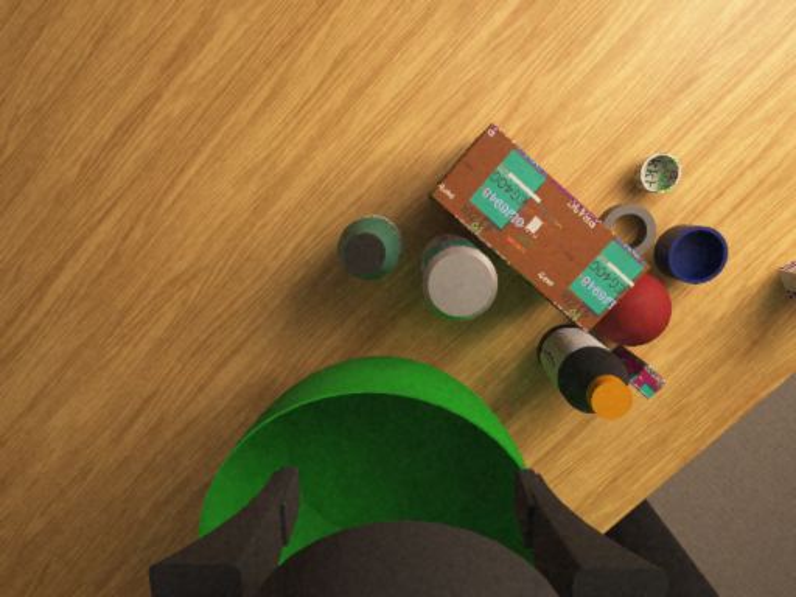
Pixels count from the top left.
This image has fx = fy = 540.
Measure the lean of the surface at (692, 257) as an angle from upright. 90°
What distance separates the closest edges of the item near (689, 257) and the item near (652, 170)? 4cm
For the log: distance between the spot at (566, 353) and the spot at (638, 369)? 7cm
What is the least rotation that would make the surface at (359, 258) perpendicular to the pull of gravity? 0°
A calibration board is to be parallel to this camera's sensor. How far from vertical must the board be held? 79°
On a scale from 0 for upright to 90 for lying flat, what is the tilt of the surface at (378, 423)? 90°
